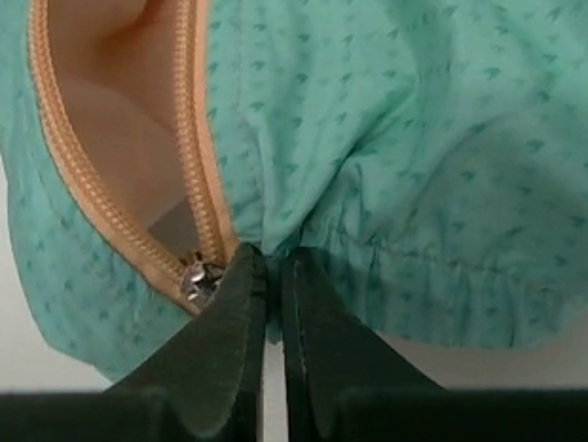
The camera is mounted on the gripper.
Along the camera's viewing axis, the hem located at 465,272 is 15.1 cm out.
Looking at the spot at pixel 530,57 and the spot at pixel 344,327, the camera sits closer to the spot at pixel 344,327.
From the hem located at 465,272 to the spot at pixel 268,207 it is 4.1 cm.
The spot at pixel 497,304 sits 15.5 cm from the camera.
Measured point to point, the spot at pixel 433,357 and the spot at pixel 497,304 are 3.6 cm apart.
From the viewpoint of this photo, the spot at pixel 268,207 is 14.4 cm away.
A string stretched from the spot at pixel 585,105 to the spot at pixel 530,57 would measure 1.3 cm.
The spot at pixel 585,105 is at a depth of 13.9 cm.
